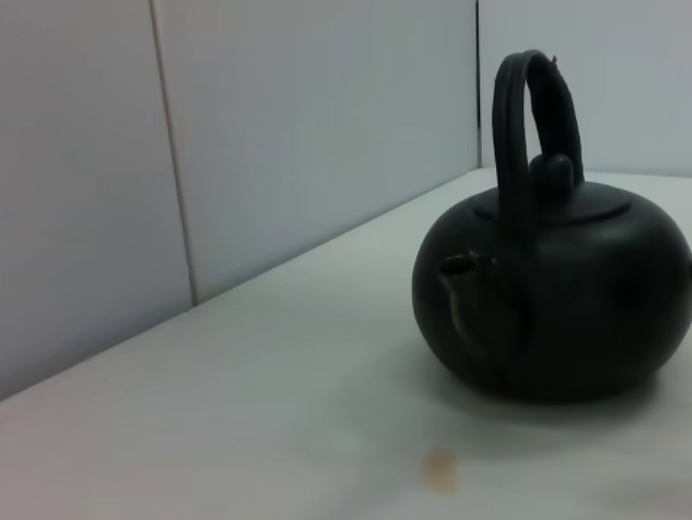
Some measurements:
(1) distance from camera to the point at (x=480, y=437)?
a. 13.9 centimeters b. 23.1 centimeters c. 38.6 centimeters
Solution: c.
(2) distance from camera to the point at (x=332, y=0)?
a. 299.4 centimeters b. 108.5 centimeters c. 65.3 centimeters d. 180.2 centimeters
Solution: c.
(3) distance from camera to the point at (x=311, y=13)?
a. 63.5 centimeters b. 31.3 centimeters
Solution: a.
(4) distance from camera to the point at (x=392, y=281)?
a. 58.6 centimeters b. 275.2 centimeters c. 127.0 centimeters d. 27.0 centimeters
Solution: a.
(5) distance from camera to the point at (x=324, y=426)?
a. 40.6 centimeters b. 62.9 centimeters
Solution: a.
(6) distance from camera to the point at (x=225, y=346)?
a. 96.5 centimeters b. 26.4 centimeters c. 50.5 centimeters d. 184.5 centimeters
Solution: c.
